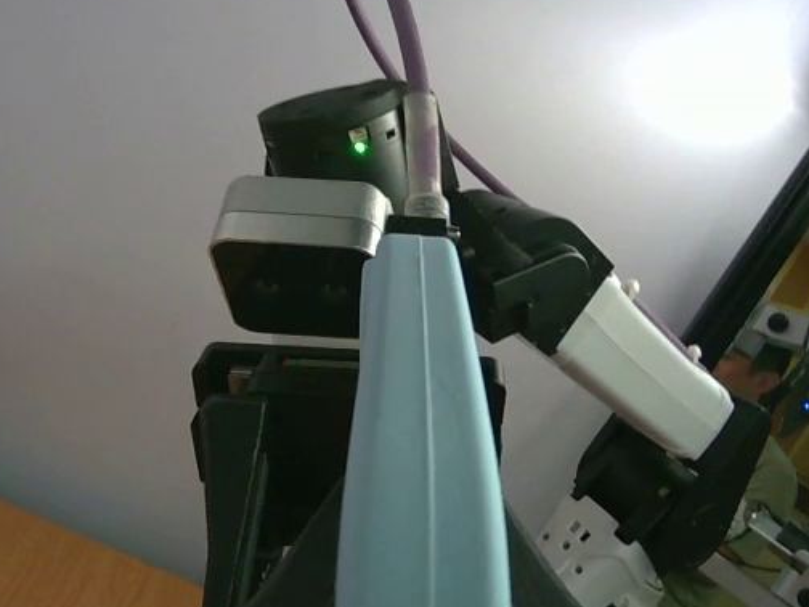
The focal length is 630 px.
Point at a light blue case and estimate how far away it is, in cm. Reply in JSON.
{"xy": [422, 577], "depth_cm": 6.4}
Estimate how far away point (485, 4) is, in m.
0.65
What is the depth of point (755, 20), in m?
0.72
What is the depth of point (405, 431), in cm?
7.7
